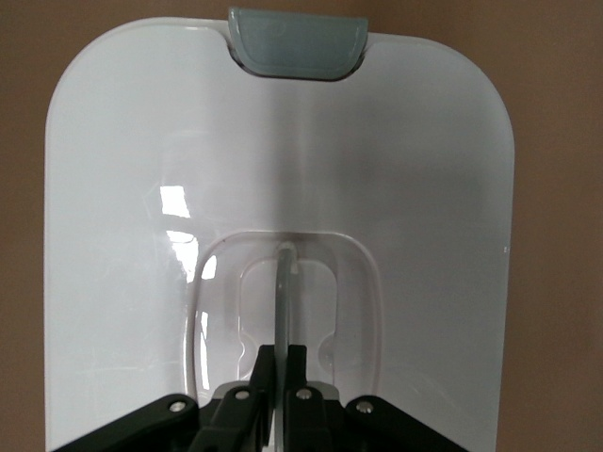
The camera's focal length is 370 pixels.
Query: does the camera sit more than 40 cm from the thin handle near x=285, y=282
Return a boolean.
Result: False
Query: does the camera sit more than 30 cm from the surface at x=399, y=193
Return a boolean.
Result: False
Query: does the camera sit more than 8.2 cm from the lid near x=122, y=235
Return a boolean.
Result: True
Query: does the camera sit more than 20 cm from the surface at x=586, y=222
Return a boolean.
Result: True
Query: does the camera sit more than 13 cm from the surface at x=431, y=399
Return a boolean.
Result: True
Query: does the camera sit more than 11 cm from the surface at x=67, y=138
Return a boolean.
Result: True
